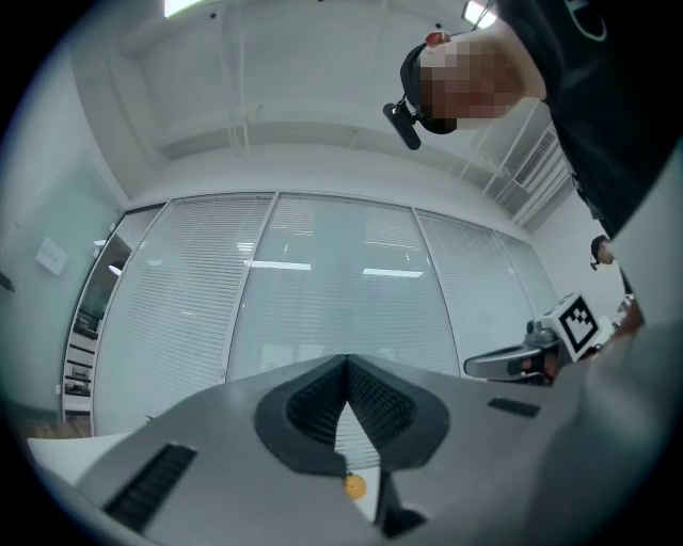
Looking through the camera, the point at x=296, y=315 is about seven hundred nineteen millimetres away.
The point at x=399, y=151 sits one thousand eight hundred twenty-five millimetres from the camera.
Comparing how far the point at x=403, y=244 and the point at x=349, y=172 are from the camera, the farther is the point at x=349, y=172.
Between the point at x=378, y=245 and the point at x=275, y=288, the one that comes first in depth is the point at x=275, y=288.
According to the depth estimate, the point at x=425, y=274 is nine hundred thirty-five millimetres from the camera.
